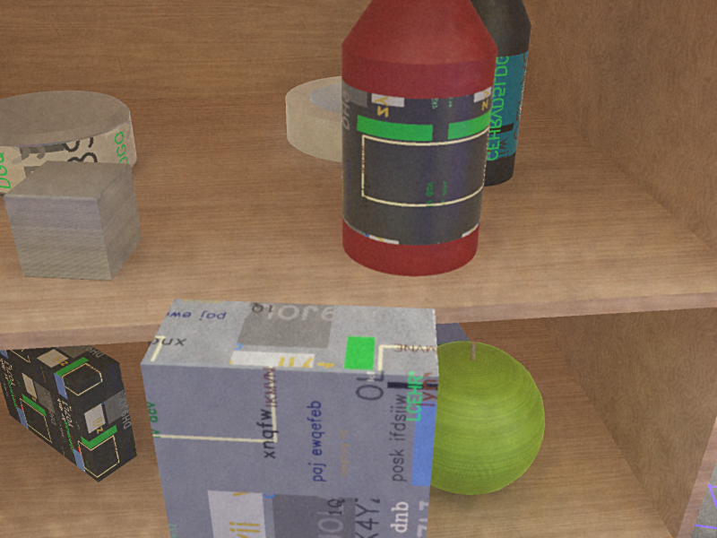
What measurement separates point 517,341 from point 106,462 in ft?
0.96

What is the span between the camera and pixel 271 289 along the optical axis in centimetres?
29.7

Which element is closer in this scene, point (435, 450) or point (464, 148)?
point (464, 148)

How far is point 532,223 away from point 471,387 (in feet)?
0.29

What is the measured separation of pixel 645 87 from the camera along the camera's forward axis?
381mm

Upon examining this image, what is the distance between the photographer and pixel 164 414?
23.2 cm

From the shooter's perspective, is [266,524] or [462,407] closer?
[266,524]

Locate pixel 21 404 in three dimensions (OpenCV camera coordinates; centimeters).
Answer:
(-20.2, 8.1, 43.3)

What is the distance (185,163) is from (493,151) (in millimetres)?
175

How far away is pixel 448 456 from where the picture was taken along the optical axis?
1.192 feet

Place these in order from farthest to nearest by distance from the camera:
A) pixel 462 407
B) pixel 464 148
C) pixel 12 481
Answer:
pixel 12 481
pixel 462 407
pixel 464 148

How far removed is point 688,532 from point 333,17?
39.3 cm

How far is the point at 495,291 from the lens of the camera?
0.30 m

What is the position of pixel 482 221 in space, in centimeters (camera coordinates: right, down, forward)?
(6.1, -2.3, 35.4)

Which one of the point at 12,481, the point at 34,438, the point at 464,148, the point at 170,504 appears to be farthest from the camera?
the point at 34,438

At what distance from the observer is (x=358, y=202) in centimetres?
30.2

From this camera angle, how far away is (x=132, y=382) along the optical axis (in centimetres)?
48.5

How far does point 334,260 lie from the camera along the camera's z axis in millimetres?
318

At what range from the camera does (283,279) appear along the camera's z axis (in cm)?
30.4

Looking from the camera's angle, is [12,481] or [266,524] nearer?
[266,524]

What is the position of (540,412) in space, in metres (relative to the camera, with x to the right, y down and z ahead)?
(0.096, 0.076, 0.380)

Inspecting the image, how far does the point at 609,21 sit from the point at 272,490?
329 mm

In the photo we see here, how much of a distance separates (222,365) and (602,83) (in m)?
0.31
